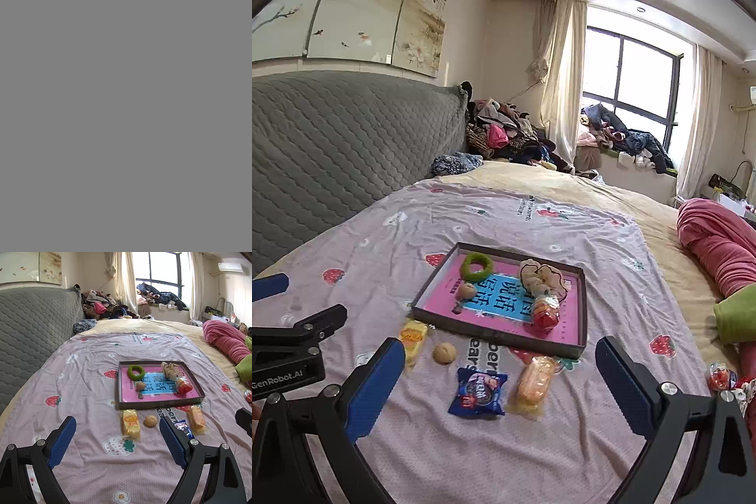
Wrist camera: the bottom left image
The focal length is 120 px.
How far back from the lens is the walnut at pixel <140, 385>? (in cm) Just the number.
41.1
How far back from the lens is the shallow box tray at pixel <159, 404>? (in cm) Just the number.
35.6
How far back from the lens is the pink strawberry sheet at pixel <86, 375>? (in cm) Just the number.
48.9
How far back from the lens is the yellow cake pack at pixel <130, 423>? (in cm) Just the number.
28.8
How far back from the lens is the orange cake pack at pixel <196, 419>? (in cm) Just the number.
28.1
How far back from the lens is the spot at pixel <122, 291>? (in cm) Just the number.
204.7
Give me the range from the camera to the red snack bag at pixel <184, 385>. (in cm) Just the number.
37.5
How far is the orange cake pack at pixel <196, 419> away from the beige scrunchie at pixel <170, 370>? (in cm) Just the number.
23.0
